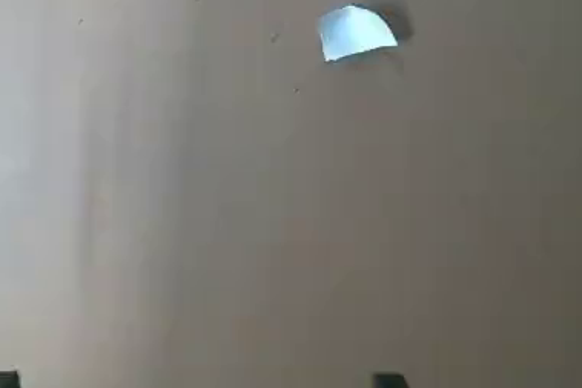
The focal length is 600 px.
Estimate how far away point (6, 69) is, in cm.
59.7
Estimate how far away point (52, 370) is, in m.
0.653
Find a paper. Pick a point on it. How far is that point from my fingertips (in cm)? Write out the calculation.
Where the fingertips would meet: pixel (201, 379), depth: about 15.6 cm
Paper: pixel (352, 29), depth: about 56.7 cm
Ahead = object depth - fingertip depth = 56.7 - 15.6 = 41.1 cm
Right of the fingertips: about 12.2 cm
Down from the fingertips: about -19.0 cm
Total distance = sqrt(ahead^2 + right^2 + down^2) = sqrt(41.1^2 + 12.2^2 + (-19.0)^2) = 46.9 cm
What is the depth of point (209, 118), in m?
0.598
